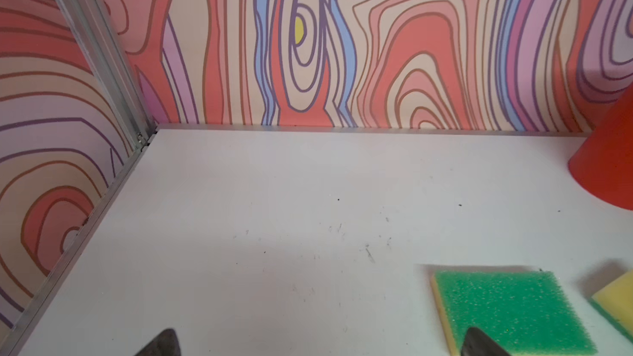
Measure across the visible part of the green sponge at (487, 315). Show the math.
Physical span ≈ 11.5 cm
Endpoints: (440, 315), (575, 315)
Span in pixels = 575 − 440 = 135 px
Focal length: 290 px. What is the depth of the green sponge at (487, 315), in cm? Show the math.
Depth = focal length × physical span / span in pixels = 290 × 11.5 / 135 = 24.7 cm
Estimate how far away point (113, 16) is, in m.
0.389
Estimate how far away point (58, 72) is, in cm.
34.6
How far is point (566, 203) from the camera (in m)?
0.362
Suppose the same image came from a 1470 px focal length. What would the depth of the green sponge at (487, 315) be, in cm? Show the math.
Depth = focal length × physical span / span in pixels = 1470 × 11.5 / 135 = 125.2 cm
